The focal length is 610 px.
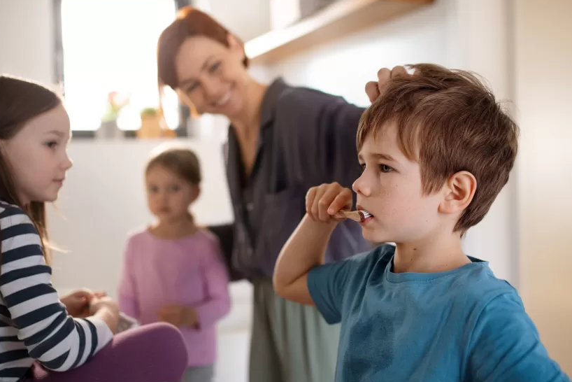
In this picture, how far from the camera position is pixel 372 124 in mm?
703

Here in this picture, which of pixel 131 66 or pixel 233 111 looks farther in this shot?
pixel 131 66

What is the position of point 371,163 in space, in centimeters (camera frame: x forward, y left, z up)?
(69, -10, 3)

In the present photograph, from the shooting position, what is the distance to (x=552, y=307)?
68.9 inches

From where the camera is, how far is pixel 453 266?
69cm

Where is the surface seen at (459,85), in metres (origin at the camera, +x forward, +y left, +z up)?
(0.70, -0.19, 0.12)

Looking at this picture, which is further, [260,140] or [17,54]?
[17,54]

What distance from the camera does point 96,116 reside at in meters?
2.33

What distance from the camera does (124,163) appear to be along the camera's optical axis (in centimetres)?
237

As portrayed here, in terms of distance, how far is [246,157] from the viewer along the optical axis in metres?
1.32

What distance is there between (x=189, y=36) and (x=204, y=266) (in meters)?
0.58

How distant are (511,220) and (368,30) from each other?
2.71ft

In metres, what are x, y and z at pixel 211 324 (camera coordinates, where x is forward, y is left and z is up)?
(1.48, 0.18, -0.33)

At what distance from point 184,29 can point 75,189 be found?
1.28m

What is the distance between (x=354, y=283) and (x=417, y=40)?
131 centimetres

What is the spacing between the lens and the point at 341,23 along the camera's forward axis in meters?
2.05

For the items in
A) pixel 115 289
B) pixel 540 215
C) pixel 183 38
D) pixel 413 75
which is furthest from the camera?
pixel 115 289

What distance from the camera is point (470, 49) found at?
1674mm

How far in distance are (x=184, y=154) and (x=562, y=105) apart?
1.06 m

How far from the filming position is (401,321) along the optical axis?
0.66 m

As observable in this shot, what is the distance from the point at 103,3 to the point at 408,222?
1985mm

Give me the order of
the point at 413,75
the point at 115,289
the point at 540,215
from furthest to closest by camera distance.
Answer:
the point at 115,289 > the point at 540,215 > the point at 413,75

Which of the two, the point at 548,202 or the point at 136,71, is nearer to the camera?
the point at 548,202
